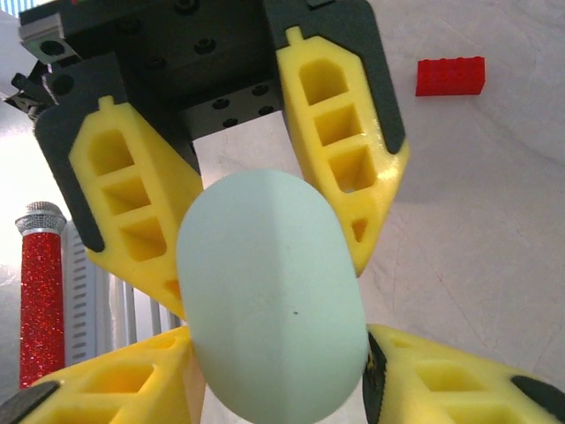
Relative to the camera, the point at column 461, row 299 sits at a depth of 300 mm.
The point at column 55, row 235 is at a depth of 405 mm.
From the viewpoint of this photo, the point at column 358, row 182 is 97 mm away.
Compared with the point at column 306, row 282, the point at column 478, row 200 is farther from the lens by 247 mm.
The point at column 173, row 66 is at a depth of 109 mm.
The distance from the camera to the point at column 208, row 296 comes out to 78 mm.
